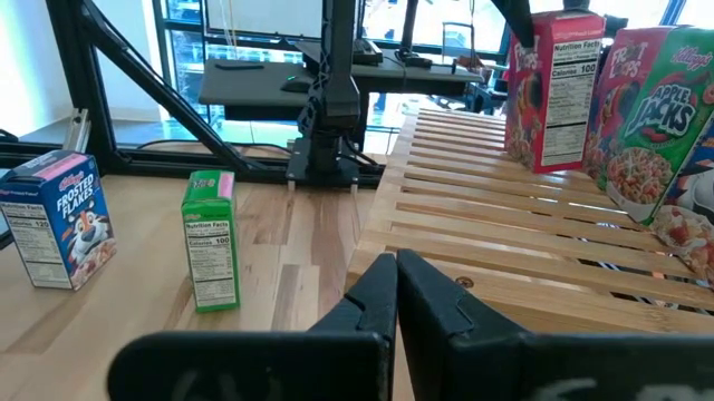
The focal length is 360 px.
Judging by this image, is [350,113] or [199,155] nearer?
[350,113]

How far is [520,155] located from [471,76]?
0.80 metres

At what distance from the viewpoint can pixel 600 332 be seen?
0.16 meters

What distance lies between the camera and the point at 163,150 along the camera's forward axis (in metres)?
0.68

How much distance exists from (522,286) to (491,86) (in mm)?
2551

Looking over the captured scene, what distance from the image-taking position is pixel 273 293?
0.39 m

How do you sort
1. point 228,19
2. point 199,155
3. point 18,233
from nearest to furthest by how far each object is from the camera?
point 18,233 → point 199,155 → point 228,19

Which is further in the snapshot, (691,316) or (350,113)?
(350,113)

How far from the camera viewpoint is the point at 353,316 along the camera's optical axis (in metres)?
0.06

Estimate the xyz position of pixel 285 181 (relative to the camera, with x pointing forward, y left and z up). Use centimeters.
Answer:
(62.8, 13.6, 3.5)

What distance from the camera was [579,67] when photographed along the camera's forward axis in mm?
277

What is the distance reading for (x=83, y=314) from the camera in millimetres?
340

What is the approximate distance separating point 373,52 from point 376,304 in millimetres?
1069

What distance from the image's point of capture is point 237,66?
122.8 cm

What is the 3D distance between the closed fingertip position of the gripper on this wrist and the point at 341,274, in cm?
33.3

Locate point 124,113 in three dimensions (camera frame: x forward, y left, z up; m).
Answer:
(3.022, 2.021, 0.743)

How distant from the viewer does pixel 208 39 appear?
3.03 m

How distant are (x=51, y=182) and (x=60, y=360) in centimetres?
15.3

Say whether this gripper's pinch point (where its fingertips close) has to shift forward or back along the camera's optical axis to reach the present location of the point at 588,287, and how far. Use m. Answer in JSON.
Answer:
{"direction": "forward", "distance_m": 0.077}

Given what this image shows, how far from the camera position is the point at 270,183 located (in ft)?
2.06

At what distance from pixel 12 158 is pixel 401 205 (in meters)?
0.68

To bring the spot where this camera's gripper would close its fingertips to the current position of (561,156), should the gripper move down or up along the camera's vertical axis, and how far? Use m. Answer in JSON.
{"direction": "up", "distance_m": 0.056}

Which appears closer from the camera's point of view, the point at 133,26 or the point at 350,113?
the point at 350,113

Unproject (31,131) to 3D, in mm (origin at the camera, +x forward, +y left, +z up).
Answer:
(2678, 2488, 517)

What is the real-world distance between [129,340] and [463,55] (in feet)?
11.80

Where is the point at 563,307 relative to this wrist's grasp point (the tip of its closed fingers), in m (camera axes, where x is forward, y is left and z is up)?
(0.058, -0.083, -0.032)

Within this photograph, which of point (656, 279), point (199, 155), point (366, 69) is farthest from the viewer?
point (366, 69)
